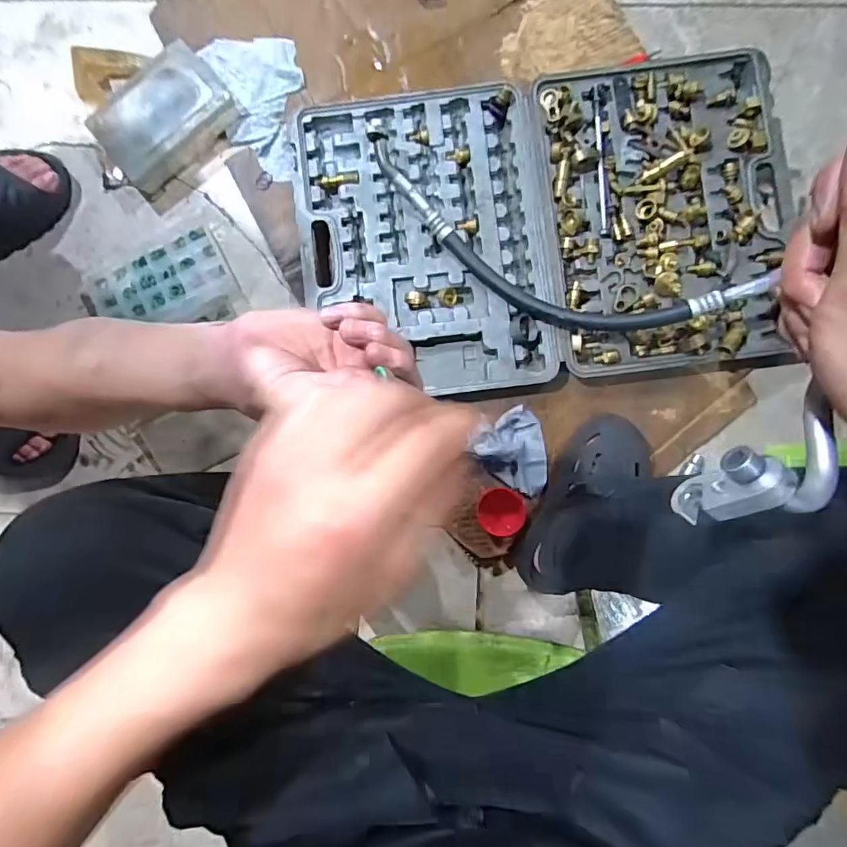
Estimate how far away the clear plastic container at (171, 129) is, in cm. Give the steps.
Opposite edges: (112, 165), (216, 73)
Physical size ≈ 21.1 cm
Apparent size = √((216 − 112)² + (165 − 73)²) = 139 px
Focal length ≈ 480 px
Distance from the camera = focal length × physical size ÷ apparent size = 480 × 21.1 ÷ 139 = 72.9 cm
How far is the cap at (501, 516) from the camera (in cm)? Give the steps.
Opposite edges: (475, 514), (527, 514)
Physical size ≈ 7.4 cm
Apparent size = 527 − 475 = 52 px
Distance from the camera = focal length × physical size ÷ apparent size = 480 × 7.4 ÷ 52 = 68.3 cm
